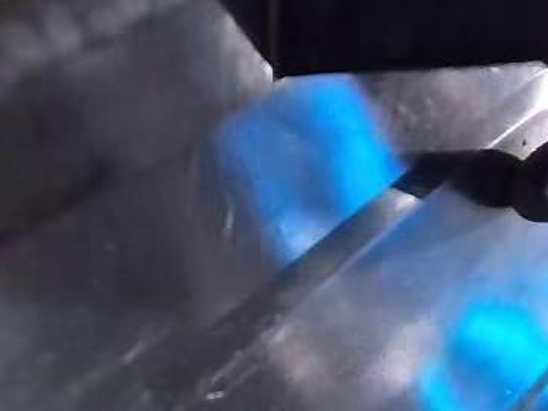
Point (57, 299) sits 7.5 cm from the camera.
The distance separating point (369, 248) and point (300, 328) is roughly 2.2 cm.
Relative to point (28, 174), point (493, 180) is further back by 4.1 cm.
